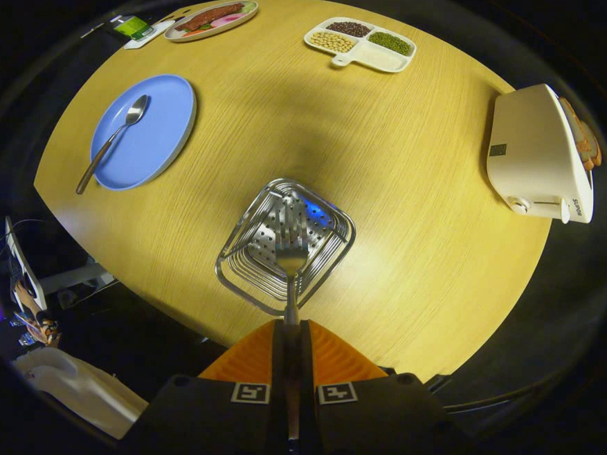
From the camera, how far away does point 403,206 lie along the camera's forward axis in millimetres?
253

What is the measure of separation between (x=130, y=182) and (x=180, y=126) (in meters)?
0.12

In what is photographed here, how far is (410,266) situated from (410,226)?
5.7cm

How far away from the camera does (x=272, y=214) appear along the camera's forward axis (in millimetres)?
251

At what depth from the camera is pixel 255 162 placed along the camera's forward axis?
0.840ft

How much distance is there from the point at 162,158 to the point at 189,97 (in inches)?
4.13

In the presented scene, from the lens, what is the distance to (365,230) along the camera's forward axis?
10.01 inches

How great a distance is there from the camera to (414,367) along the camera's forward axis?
264mm

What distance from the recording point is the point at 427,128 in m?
0.25

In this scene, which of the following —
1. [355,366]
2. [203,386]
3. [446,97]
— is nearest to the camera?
[203,386]

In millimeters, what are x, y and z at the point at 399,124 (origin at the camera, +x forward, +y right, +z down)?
(248, 126, -155)

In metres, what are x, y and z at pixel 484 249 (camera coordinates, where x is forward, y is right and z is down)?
(0.253, 0.267, 0.034)

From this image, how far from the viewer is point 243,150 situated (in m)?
0.26

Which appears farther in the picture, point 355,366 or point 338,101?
point 338,101

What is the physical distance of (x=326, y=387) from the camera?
0.204ft

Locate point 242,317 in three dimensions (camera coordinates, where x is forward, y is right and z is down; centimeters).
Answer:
(26.9, -7.9, 13.4)

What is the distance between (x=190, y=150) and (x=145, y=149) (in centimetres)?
8.3

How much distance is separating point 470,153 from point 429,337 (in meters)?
0.31

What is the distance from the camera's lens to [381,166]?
252mm

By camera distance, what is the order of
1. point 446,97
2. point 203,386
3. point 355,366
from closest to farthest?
point 203,386
point 355,366
point 446,97

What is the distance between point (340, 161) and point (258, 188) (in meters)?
0.10

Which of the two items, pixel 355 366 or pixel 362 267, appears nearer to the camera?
pixel 355 366
